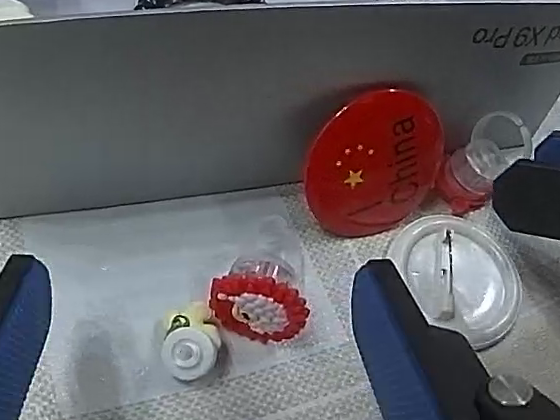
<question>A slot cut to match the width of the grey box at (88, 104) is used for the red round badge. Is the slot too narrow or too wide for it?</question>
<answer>too wide</answer>
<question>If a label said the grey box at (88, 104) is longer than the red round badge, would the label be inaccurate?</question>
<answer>no</answer>
